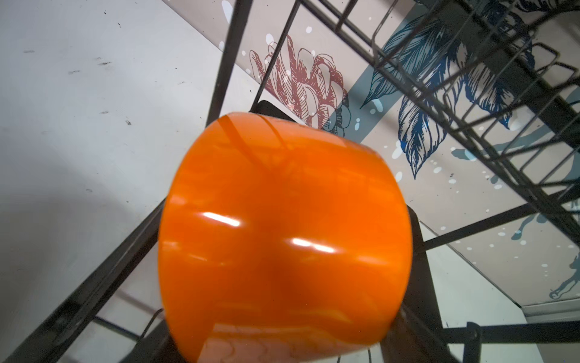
farthest of the point at column 136, row 79 and the point at column 474, row 290: The point at column 474, row 290
measured depth of the point at column 65, row 64: 9.3 inches
the point at column 494, row 261 vs the point at column 104, row 135 nearer: The point at column 104, row 135
the point at column 136, row 79 ↔ the point at column 65, row 64 distance: 2.6 inches
the point at column 94, row 13 to the point at column 132, row 121 depth separation: 2.5 inches
Distance (the point at column 474, row 290, the point at column 494, row 261): 5.0 inches
true distance the point at column 104, row 135 to the point at column 94, row 13: 9.0 inches
